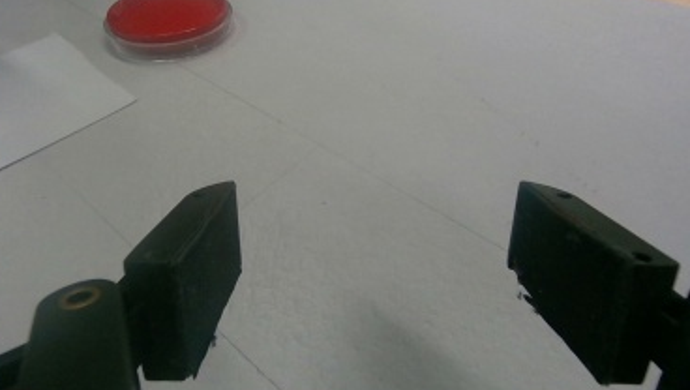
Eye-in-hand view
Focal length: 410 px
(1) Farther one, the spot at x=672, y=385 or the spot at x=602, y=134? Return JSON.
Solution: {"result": "spot at x=602, y=134"}
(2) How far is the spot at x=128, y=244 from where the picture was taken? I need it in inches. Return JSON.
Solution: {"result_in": 6.3}
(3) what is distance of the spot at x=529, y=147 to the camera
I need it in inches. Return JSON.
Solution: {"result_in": 8.0}
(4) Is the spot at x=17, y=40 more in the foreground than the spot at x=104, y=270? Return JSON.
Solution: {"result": false}
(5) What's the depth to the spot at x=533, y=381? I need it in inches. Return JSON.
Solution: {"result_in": 5.2}
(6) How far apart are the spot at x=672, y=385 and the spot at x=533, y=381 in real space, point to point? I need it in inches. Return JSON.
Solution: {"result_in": 3.0}
